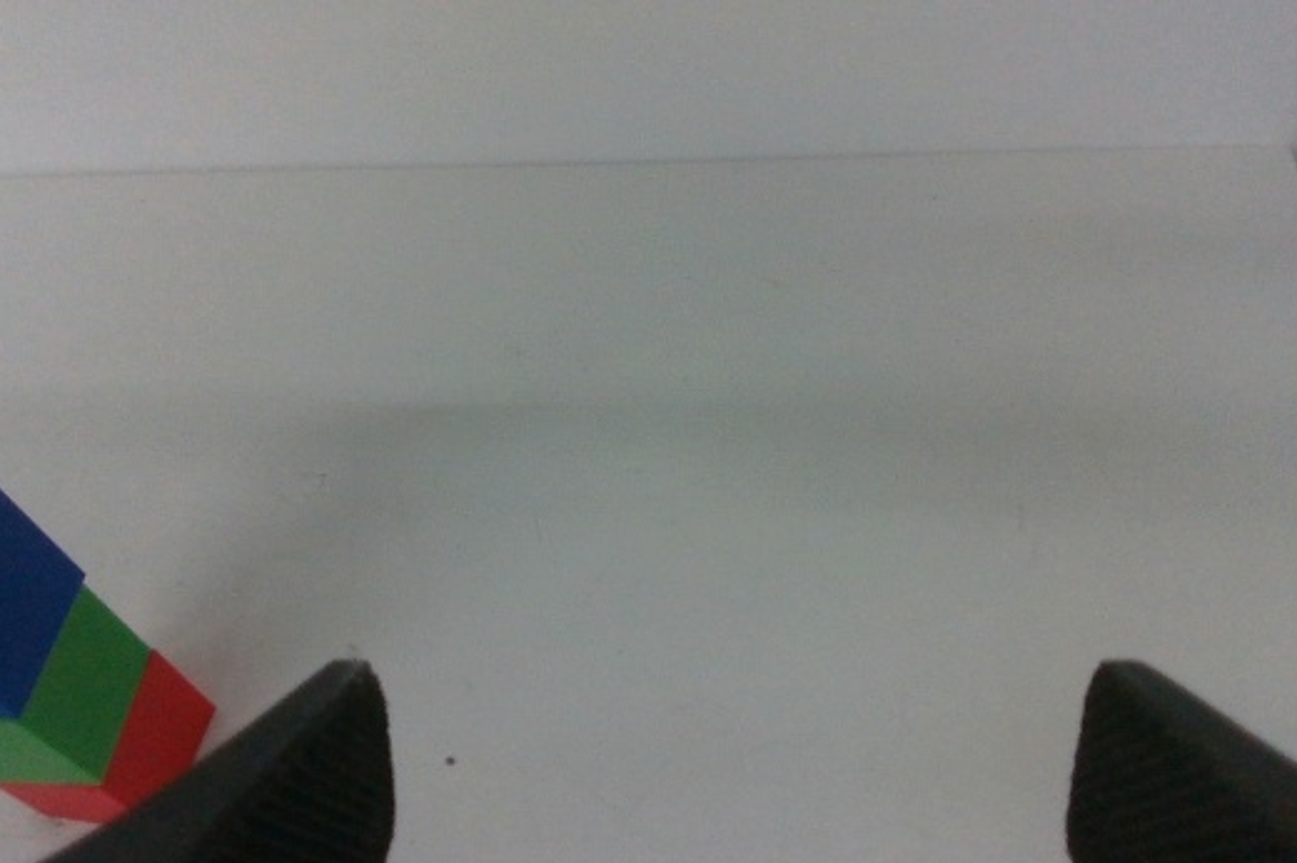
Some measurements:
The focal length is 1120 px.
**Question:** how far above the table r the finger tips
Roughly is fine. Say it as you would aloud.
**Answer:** Two hundred seventy-one millimetres

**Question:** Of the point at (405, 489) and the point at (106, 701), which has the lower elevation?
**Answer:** The point at (405, 489)

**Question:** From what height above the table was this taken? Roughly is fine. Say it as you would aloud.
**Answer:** Three hundred eighty-four millimetres

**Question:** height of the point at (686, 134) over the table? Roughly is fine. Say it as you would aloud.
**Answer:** Sixteen millimetres

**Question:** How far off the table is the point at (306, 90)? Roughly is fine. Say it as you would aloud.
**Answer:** Fifty millimetres

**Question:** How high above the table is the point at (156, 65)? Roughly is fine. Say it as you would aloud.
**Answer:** Sixty-eight millimetres

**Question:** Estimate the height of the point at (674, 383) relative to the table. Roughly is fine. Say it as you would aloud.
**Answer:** Zero millimetres

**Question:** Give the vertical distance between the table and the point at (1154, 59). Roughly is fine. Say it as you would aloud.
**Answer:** Forty-nine millimetres

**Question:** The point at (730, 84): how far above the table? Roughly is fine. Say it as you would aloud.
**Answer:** Forty-five millimetres

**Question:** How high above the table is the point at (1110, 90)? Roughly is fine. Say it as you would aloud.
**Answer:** Thirty-three millimetres

